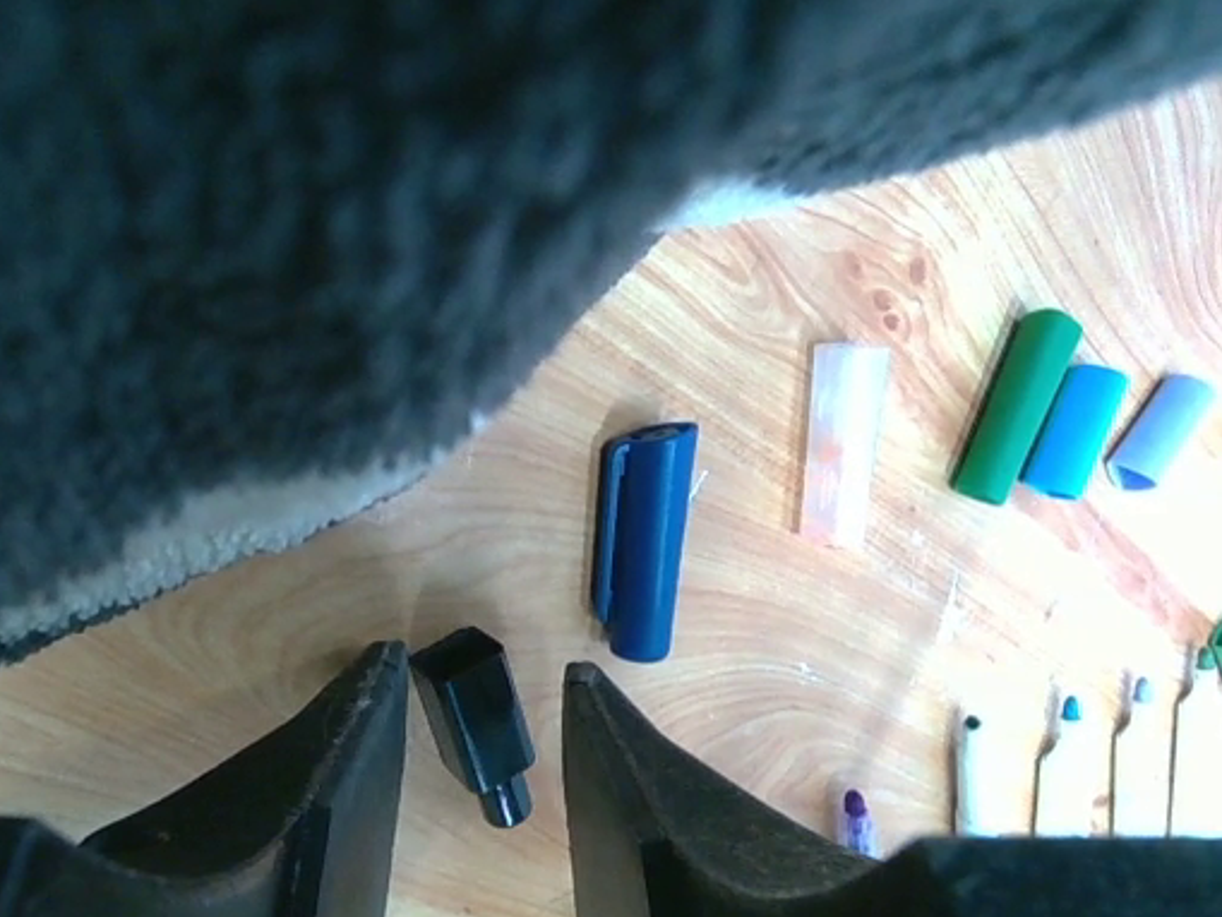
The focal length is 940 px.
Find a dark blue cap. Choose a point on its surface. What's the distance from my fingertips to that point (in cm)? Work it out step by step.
Where the fingertips would meet: pixel (478, 677), depth ≈ 14.9 cm
Dark blue cap: pixel (647, 466), depth ≈ 15.6 cm
Forward = object depth − fingertip depth = 15.6 − 14.9 = 0.7 cm
Right of the fingertips ≈ 2.8 cm
Down from the fingertips ≈ -3.4 cm
Total distance = √(forward² + right² + down²) = √(0.7² + 2.8² + (-3.4)²) = 4.5 cm
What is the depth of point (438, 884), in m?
0.169
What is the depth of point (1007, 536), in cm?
22.5
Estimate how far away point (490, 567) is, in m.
0.156
